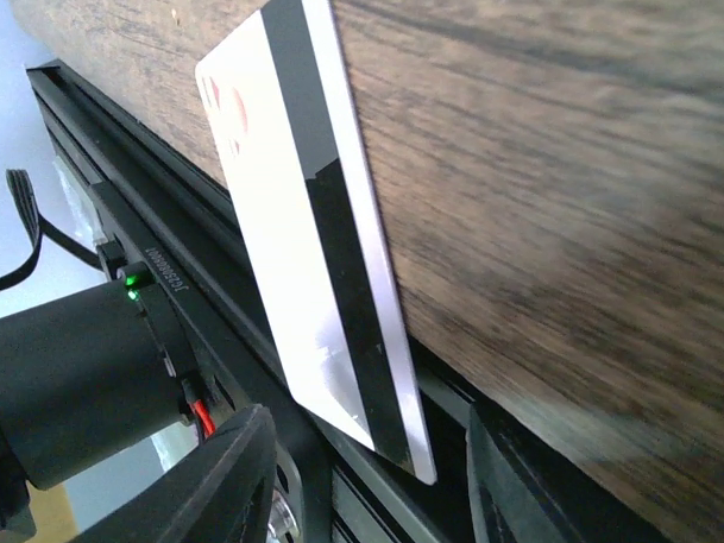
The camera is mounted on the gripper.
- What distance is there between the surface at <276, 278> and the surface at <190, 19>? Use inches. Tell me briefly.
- Around 2.3in, point to point.
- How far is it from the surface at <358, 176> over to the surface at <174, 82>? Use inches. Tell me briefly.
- Straight line: 3.0in.
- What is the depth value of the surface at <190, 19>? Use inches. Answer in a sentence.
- I'd estimate 3.9in.
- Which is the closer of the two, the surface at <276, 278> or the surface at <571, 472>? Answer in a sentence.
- The closer one is the surface at <571, 472>.
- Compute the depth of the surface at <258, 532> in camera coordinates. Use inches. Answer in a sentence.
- It's about 3.6in away.
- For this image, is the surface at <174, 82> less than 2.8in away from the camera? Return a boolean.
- false
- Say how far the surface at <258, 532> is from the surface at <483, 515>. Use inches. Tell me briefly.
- Roughly 1.7in.
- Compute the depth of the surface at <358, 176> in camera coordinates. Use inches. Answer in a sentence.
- It's about 2.8in away.
